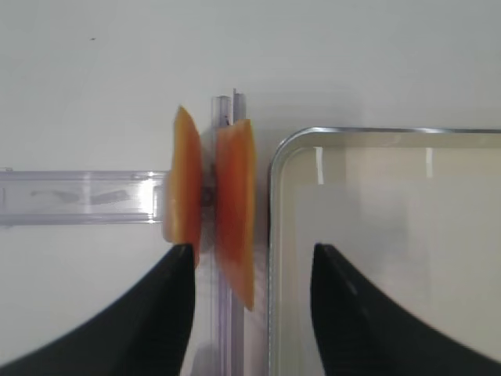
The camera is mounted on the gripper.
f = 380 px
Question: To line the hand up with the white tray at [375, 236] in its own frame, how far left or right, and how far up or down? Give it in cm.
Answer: right: 8 / down: 7

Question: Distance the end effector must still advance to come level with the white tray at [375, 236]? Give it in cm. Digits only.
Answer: 12

